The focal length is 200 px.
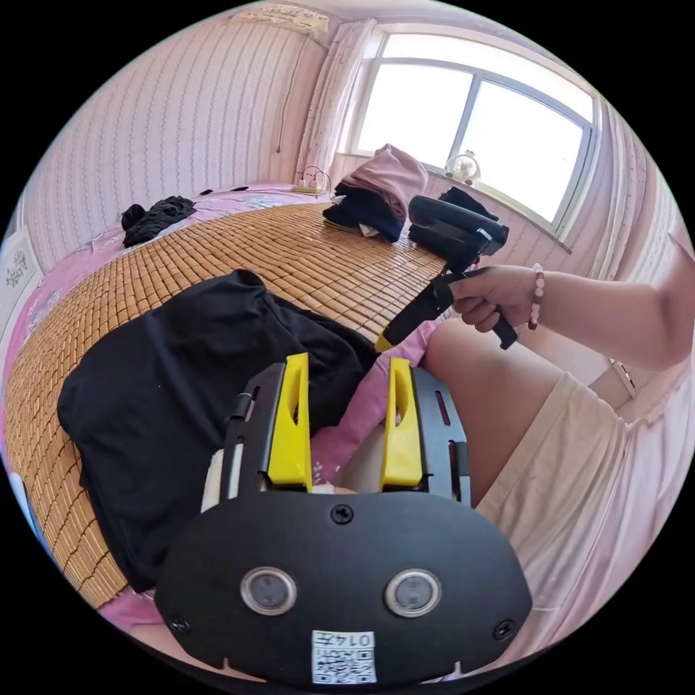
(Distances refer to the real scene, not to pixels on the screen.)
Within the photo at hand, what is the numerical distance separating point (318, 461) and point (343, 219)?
609 millimetres

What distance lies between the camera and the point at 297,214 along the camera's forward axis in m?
0.617

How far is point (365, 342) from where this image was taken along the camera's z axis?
8.99 inches

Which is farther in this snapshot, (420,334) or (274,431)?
(420,334)

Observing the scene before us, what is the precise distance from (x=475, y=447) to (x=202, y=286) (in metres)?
0.373

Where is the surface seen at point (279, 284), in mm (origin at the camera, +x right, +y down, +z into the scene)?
(-118, -114, 313)

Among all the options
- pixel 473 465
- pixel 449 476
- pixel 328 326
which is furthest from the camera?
pixel 328 326

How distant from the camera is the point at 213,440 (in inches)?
5.42

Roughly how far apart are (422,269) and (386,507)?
20.37 inches

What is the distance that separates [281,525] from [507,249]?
1.603 meters

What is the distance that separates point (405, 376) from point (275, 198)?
1127mm

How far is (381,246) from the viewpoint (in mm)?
512

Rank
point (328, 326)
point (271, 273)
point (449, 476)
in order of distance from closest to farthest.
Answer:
point (449, 476), point (328, 326), point (271, 273)

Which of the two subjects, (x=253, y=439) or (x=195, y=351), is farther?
(x=195, y=351)

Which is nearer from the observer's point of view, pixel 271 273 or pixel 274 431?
pixel 274 431

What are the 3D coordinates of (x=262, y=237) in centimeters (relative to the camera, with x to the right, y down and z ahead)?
(-22.4, -29.5, 44.1)

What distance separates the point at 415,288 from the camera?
15.16 inches

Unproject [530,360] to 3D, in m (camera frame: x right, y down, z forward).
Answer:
(0.201, 0.007, 0.176)

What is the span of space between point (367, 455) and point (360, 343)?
0.123 meters

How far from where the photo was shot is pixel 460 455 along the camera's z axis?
6.6 centimetres

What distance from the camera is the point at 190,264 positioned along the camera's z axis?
0.320m

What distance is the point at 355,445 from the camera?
20.5 centimetres

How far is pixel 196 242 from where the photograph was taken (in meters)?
0.387
